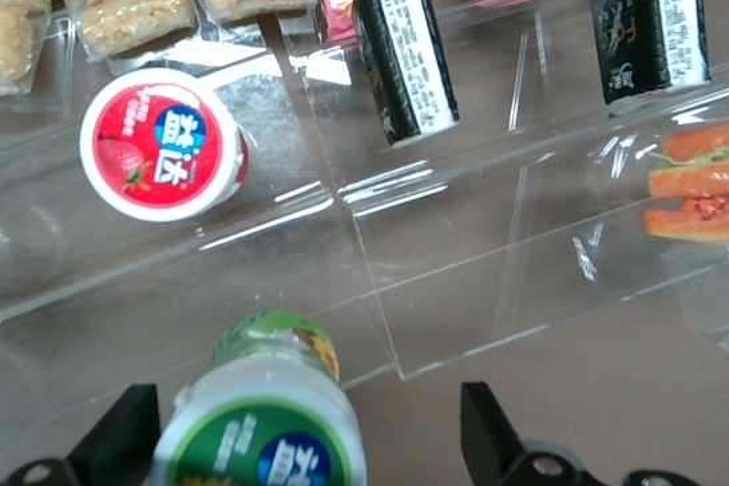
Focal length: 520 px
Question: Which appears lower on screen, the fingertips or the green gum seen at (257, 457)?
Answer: The green gum seen at (257, 457)

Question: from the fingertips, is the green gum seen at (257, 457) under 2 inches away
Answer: Yes

